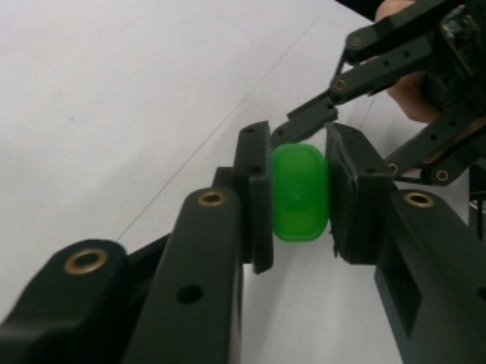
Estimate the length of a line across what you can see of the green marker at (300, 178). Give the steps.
Physical span ≈ 2.9 cm
Edges: (299, 144), (302, 239)
Span in the image = sqrt((302 - 299)^2 + (239 - 144)^2) = 95 px
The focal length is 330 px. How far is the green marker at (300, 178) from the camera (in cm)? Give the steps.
Depth = focal length * physical span / span in the image = 330 * 2.9 / 95 = 10.1 cm
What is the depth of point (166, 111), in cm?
21.9
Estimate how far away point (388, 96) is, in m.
0.321
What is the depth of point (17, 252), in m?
0.145
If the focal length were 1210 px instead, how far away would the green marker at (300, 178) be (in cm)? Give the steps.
Depth = focal length * physical span / span in the image = 1210 * 2.9 / 95 = 36.9 cm
